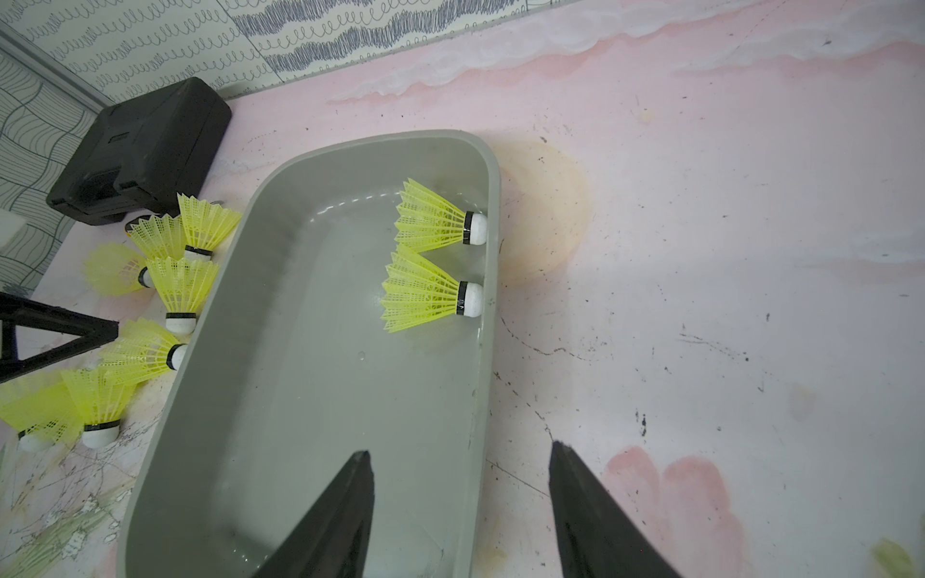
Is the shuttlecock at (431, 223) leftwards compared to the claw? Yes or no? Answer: yes
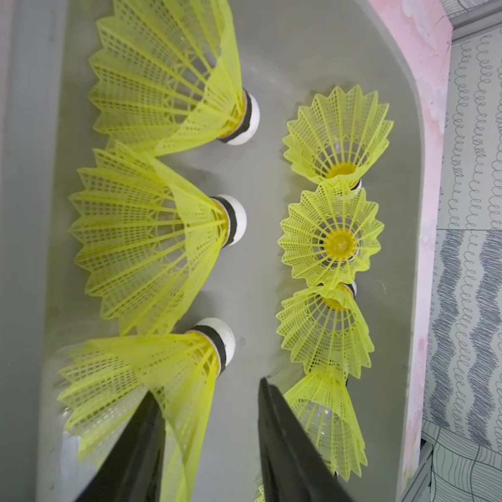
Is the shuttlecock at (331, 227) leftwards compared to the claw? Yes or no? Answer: no
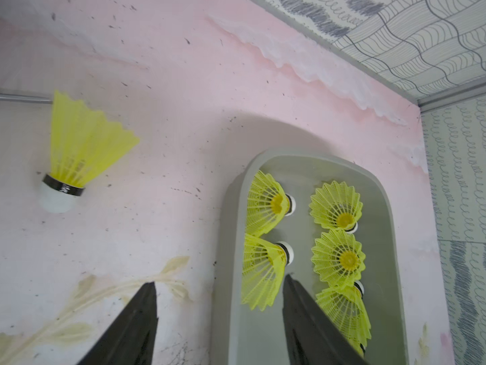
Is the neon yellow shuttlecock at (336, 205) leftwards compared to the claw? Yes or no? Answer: no
